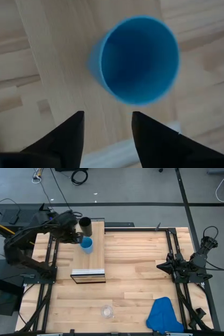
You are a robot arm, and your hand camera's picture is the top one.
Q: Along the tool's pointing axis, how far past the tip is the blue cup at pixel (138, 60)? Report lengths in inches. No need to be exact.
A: About 5 inches.
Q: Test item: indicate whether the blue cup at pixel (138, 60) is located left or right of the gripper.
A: Right.
